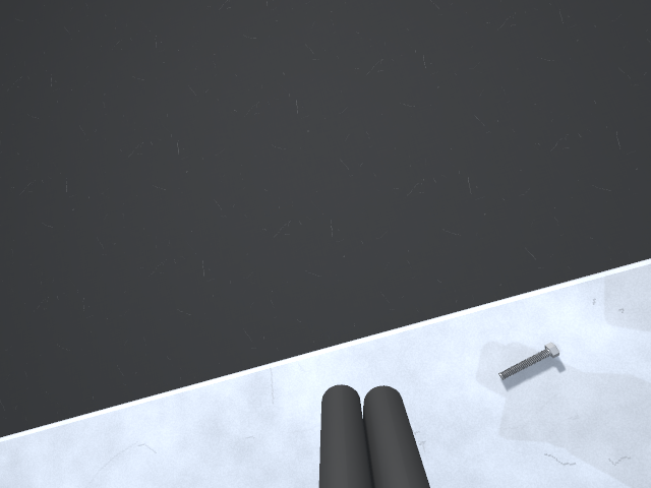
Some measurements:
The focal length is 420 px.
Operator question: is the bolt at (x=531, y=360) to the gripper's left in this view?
no
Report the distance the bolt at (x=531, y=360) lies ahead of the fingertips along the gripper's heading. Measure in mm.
Something like 95 millimetres.
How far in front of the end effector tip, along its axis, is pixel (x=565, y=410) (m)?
Still 0.089 metres.
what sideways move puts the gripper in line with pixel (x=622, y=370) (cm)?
Roughly 13.5 centimetres to the right.
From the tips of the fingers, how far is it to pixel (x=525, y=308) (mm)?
I estimate 143 millimetres.
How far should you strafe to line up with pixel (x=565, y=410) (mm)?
Roughly 108 millimetres to the right.
